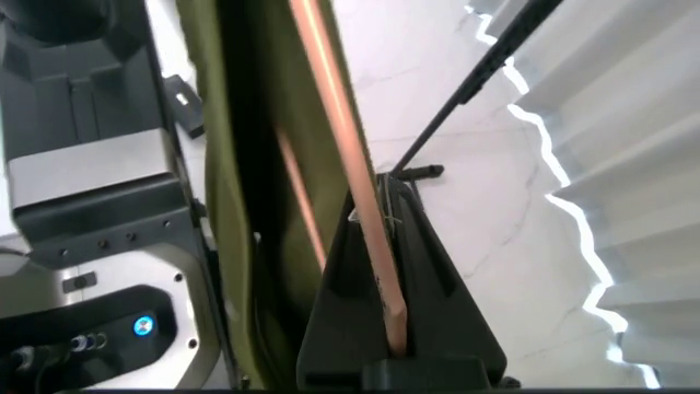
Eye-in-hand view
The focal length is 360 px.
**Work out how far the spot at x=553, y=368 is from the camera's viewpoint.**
1.123 m

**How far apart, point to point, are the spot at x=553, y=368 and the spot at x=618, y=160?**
0.702 m

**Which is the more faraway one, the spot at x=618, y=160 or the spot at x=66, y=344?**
the spot at x=618, y=160

